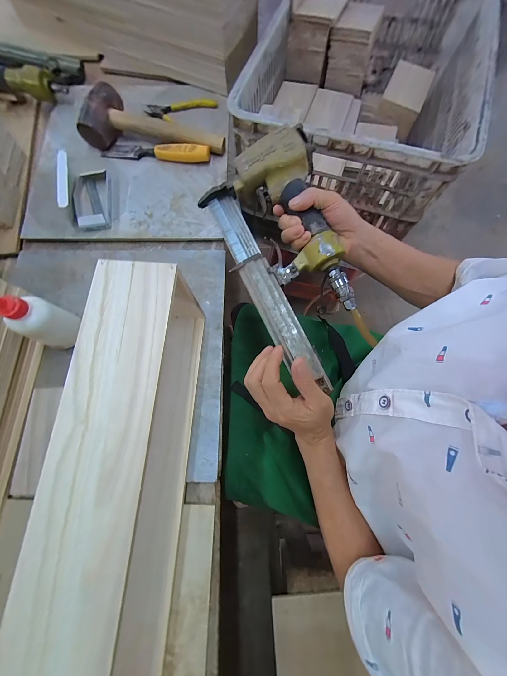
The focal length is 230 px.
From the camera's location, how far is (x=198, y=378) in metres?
0.39

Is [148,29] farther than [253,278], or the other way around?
[148,29]

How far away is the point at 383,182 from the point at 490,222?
4.840 feet

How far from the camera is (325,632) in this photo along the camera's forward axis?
0.48m

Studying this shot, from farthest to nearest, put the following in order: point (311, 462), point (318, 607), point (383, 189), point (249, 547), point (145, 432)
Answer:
point (249, 547)
point (318, 607)
point (383, 189)
point (311, 462)
point (145, 432)

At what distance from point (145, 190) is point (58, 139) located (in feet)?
0.81

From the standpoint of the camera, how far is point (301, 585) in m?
0.52

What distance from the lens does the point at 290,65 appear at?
573mm

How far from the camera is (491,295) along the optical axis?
0.23m

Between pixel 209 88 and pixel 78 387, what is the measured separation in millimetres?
690

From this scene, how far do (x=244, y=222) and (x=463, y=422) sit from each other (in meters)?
0.32

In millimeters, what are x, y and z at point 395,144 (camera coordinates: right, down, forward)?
(221, -301, 362)

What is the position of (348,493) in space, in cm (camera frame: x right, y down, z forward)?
(11.5, 18.9, 28.3)

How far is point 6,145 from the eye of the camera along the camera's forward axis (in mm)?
447

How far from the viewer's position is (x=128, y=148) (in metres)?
0.49

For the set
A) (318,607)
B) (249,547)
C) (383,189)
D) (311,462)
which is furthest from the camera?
(249,547)

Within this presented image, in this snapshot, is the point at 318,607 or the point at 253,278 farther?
the point at 318,607

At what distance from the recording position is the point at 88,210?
1.554 feet

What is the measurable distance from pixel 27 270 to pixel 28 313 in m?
0.22

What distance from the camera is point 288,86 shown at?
1.921ft

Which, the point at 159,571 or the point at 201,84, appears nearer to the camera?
the point at 159,571

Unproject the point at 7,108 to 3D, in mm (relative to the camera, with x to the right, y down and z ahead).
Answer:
(-550, -513, 521)

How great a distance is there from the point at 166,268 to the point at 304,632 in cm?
75.1
